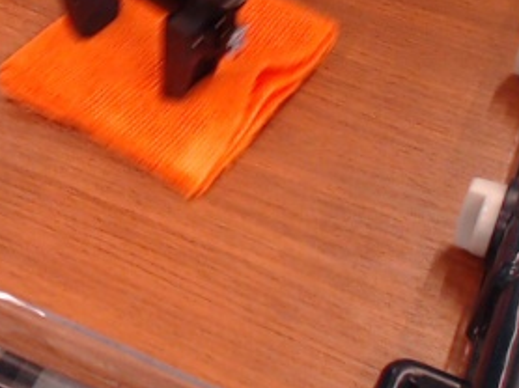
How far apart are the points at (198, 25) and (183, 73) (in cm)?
2.7
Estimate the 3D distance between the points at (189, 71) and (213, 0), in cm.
3.2
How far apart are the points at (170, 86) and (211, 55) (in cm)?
2.3
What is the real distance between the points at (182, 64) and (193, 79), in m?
0.03
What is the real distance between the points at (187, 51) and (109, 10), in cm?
7.4
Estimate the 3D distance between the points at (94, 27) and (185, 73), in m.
0.07
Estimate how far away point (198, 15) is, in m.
0.43
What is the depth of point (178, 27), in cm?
43.4
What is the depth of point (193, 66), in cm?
44.5
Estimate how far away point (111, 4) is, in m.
0.50
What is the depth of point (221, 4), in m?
0.43
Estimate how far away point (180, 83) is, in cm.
45.4
